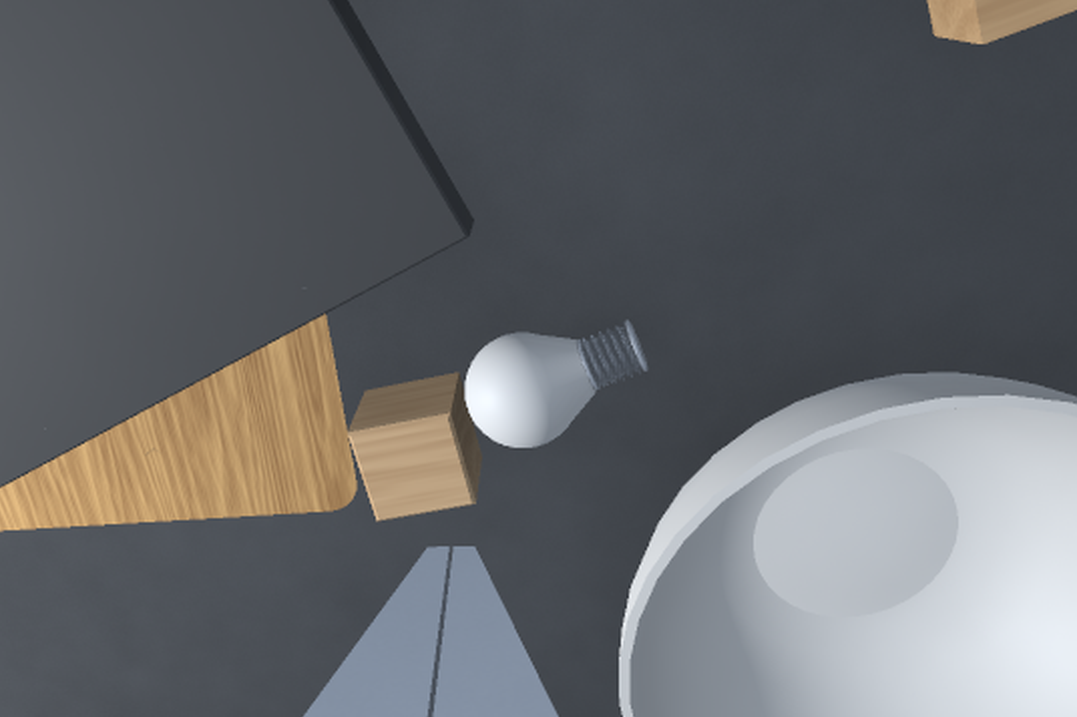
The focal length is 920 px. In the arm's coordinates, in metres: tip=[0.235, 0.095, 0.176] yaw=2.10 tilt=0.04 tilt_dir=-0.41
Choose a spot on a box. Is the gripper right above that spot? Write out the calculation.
Box: pixel (111, 163)
Going straight down, the gripper lands at: (497, 281)
Gap right in the image: about -0.106 m
Gap up in the image: about 0.041 m
Image right, in the arm's axes = (cos(yaw), sin(yaw)) = (cos(2.10), sin(2.10)) = (-0.505, 0.863)
Image up, in the arm's axes = (-sin(yaw), cos(yaw)) = (-0.863, -0.505)
Move = gap right * image right + gap up * image up = -0.106 * (-0.505, 0.863) + 0.041 * (-0.863, -0.505) = (0.018, -0.112) m
Target = tip + move = (0.235, 0.095) + (0.018, -0.112) = (0.253, -0.017) m
Distance to move = sqrt(0.018^2 + (-0.112)^2) = 0.113 m
Lined up (within 0.02 m)? 0.113 >= 0.02, so no
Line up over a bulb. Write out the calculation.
Bulb: pixel (543, 382)
Going straight down, the gripper lands at: (497, 281)
Gap right in the image: about 0.015 m
Gap up in the image: about -0.020 m
Image right, in the arm's axes = (cos(yaw), sin(yaw)) = (cos(2.10), sin(2.10)) = (-0.505, 0.863)
Image up, in the arm's axes = (-sin(yaw), cos(yaw)) = (-0.863, -0.505)
Move = gap right * image right + gap up * image up = 0.015 * (-0.505, 0.863) + (-0.020) * (-0.863, -0.505) = (0.010, 0.023) m
Target = tip + move = (0.235, 0.095) + (0.010, 0.023) = (0.245, 0.118) m
Distance to move = sqrt(0.010^2 + 0.023^2) = 0.025 m
Lined up before moving (within 0.02 m)? 0.025 >= 0.02, so no
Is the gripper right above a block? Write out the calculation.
Block: pixel (416, 446)
Going straight down, the gripper lands at: (497, 281)
Gap right in the image: about -0.023 m
Gap up in the image: about -0.041 m
Image right, in the arm's axes = (cos(yaw), sin(yaw)) = (cos(2.10), sin(2.10)) = (-0.505, 0.863)
Image up, in the arm's axes = (-sin(yaw), cos(yaw)) = (-0.863, -0.505)
Move = gap right * image right + gap up * image up = -0.023 * (-0.505, 0.863) + (-0.041) * (-0.863, -0.505) = (0.047, 0.001) m
Target = tip + move = (0.235, 0.095) + (0.047, 0.001) = (0.282, 0.096) m
Distance to move = sqrt(0.047^2 + 0.001^2) = 0.047 m
Lined up (within 0.02 m)? 0.047 >= 0.02, so no
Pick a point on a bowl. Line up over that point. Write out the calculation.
Bowl: pixel (903, 627)
Going straight down, the gripper lands at: (497, 281)
Gap right in the image: about 0.144 m
Gap up in the image: about -0.127 m
Image right, in the arm's axes = (cos(yaw), sin(yaw)) = (cos(2.10), sin(2.10)) = (-0.505, 0.863)
Image up, in the arm's axes = (-sin(yaw), cos(yaw)) = (-0.863, -0.505)
Move = gap right * image right + gap up * image up = 0.144 * (-0.505, 0.863) + (-0.127) * (-0.863, -0.505) = (0.037, 0.188) m
Target = tip + move = (0.235, 0.095) + (0.037, 0.188) = (0.272, 0.283) m
Distance to move = sqrt(0.037^2 + 0.188^2) = 0.192 m
Lined up before moving (within 0.02 m)? 0.192 >= 0.02, so no
